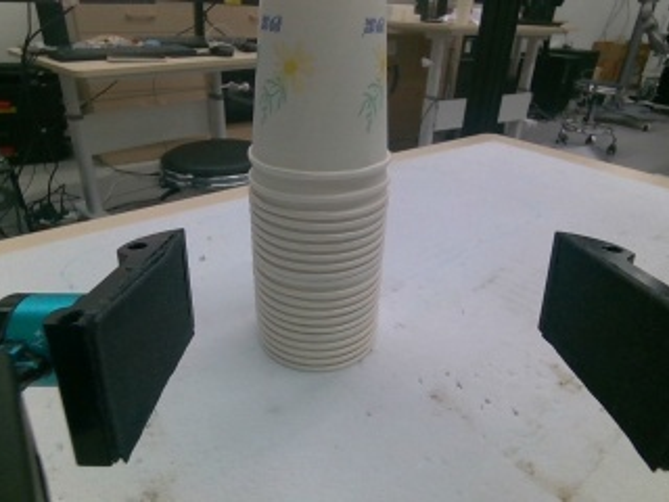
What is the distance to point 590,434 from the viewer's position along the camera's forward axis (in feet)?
0.725

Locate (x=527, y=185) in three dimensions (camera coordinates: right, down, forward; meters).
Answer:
(0.225, -0.077, 0.531)

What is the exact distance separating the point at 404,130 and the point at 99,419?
288.4cm

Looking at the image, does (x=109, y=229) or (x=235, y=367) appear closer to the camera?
(x=235, y=367)

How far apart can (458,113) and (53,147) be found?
2.150 meters

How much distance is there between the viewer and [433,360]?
0.262 metres

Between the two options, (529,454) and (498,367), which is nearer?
(529,454)

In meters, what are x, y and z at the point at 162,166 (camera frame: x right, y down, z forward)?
(-0.461, -0.226, 1.204)

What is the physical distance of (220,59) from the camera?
144.9 cm

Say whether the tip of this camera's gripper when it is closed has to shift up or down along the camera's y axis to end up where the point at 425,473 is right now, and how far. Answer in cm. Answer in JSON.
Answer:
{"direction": "down", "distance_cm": 9.0}

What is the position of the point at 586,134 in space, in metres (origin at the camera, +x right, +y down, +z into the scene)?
(1.728, -0.796, 3.129)

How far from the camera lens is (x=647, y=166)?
2752 millimetres

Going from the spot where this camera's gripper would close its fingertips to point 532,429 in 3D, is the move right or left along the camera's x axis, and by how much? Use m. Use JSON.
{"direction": "right", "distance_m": 0.089}

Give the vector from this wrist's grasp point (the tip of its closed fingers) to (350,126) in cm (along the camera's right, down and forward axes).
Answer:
(-0.1, -6.0, 8.0)

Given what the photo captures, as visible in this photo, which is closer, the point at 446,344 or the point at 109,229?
the point at 446,344

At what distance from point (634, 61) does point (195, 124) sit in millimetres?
4051

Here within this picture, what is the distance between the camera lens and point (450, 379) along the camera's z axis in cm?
24.9

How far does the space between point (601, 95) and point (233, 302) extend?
3.787 m

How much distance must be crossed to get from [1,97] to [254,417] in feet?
8.710

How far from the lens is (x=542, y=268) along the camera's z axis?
360mm

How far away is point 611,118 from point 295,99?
443.5 centimetres

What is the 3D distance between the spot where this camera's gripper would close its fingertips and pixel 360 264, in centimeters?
11.6

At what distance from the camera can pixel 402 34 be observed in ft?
8.183

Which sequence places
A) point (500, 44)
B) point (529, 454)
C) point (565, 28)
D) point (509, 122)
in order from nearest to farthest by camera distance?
1. point (529, 454)
2. point (500, 44)
3. point (565, 28)
4. point (509, 122)

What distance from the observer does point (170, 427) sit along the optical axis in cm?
21.4

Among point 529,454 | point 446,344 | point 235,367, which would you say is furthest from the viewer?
point 446,344

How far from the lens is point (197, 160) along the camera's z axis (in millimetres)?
1227
